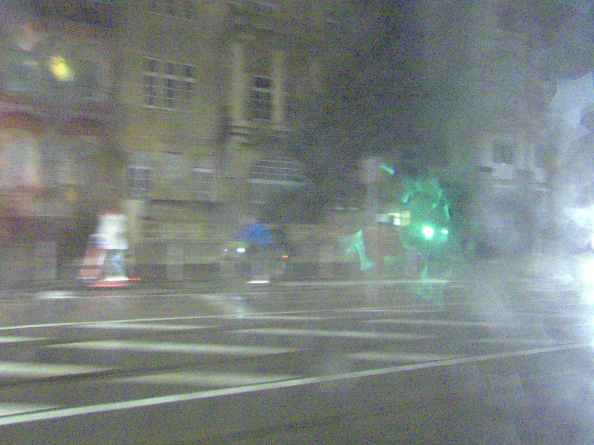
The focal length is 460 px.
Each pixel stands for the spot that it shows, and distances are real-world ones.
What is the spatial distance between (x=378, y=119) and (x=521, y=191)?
1782 centimetres

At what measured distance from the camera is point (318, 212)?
827 inches

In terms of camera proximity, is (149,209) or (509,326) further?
(509,326)

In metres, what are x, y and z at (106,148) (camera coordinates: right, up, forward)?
(-7.23, 2.70, 17.23)

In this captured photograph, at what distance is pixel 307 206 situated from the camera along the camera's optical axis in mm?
19973

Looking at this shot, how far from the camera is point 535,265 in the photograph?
1667 centimetres

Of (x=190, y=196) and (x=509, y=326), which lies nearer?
(x=190, y=196)

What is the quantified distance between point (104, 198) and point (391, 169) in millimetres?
9914

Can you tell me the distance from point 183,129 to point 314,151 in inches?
244

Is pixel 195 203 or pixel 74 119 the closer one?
pixel 74 119

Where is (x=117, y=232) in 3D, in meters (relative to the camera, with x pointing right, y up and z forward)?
(-4.22, -0.22, 10.69)

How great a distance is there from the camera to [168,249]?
48.3ft

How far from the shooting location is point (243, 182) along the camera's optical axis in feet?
57.7

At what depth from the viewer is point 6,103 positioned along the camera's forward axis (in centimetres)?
1592

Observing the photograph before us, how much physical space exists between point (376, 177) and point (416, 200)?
27808 mm

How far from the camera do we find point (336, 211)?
2461 cm

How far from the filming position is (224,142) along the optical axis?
20222 millimetres

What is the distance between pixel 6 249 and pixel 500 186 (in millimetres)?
27490

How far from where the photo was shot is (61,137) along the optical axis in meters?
18.5

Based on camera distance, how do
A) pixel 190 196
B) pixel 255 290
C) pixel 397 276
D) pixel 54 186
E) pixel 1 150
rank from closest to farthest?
pixel 255 290, pixel 397 276, pixel 54 186, pixel 1 150, pixel 190 196

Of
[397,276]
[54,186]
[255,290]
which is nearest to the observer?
[255,290]

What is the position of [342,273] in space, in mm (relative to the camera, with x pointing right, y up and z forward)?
(1314, -1433, 13809)

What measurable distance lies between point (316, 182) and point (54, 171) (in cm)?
985
